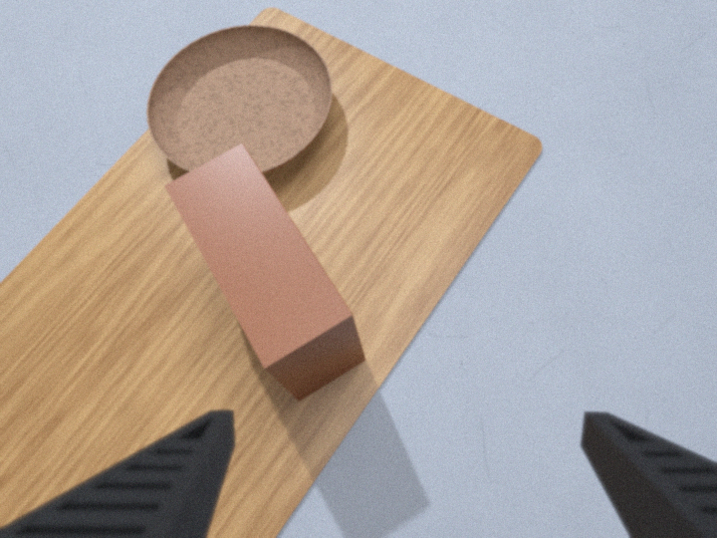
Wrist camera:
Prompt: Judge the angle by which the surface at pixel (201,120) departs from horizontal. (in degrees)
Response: 0

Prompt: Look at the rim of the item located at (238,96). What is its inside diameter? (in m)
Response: 0.116

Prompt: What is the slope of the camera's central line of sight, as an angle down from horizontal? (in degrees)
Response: 67

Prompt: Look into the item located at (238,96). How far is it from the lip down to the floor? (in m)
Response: 0.016

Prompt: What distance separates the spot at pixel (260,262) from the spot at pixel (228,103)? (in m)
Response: 0.173

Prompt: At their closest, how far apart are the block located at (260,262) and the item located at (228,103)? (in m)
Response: 0.021

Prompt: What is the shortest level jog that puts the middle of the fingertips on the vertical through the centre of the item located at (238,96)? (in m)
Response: 0.243

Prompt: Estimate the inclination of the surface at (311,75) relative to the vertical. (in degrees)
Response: 47

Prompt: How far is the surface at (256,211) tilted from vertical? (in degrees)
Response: 90

